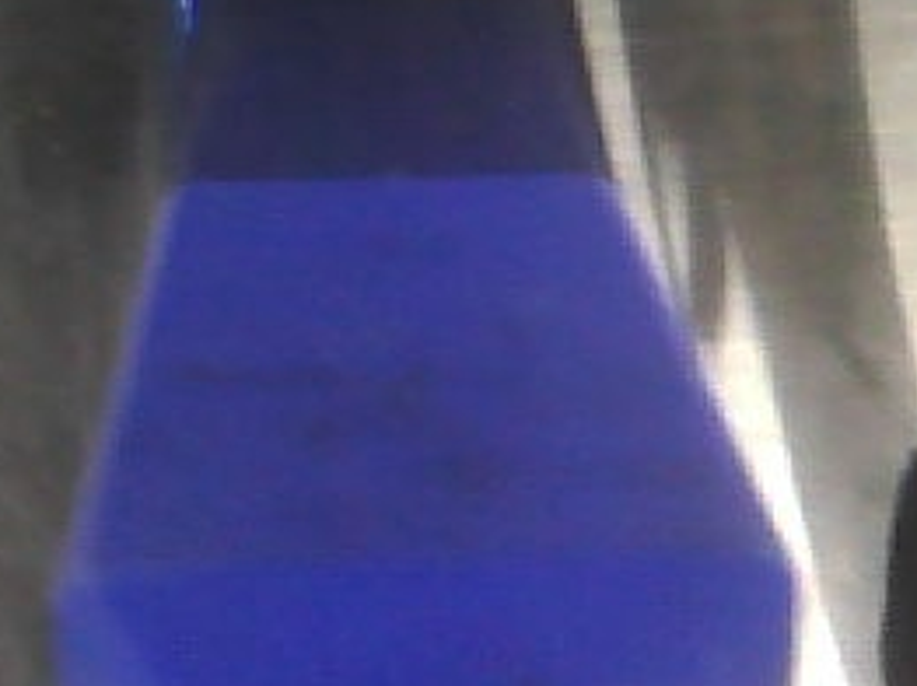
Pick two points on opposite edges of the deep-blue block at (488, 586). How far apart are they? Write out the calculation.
Physical size: about 4.4 cm
Endpoints: (61, 586), (789, 586)
Apparent size = 789 - 61 = 728 px
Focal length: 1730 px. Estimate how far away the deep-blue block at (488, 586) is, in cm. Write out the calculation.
Depth = focal length * physical size / apparent size = 1730 * 4.4 / 728 = 10.5 cm
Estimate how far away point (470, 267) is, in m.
0.15
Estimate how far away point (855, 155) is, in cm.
17.4
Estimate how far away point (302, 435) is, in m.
0.12
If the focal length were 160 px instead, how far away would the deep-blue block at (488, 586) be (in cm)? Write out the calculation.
Depth = focal length * physical size / apparent size = 160 * 4.4 / 728 = 1.0 cm
